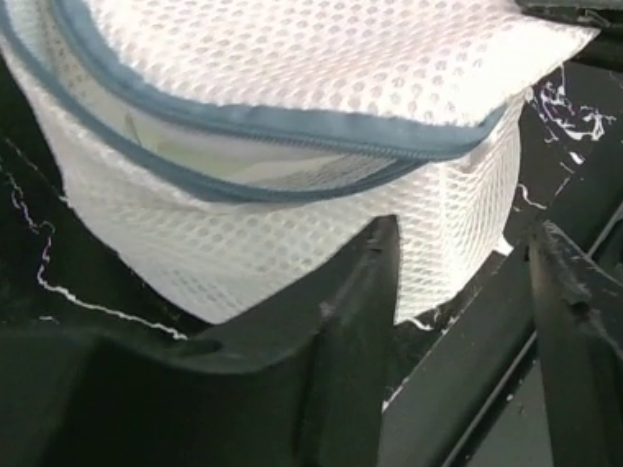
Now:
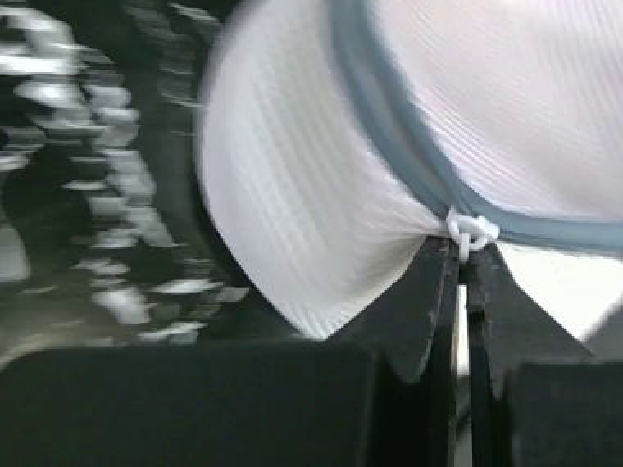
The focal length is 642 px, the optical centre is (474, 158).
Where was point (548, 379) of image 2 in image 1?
on the gripper
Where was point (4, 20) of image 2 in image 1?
out of view
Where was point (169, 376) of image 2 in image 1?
on the gripper
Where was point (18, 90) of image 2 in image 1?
out of view
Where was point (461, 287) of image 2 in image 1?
moved
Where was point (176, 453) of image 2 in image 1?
on the gripper
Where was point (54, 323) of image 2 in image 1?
out of view
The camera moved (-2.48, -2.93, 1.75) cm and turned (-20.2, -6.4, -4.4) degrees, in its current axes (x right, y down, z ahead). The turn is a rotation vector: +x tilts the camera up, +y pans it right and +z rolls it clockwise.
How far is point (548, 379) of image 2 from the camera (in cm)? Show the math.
Same point in image 1: it moves with the camera, so can't triangulate
Depth by eye ≈ 3.3 cm
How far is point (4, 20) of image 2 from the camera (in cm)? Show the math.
Same point in image 1: out of view, so can't triangulate
Depth by eye ≈ 21.0 cm
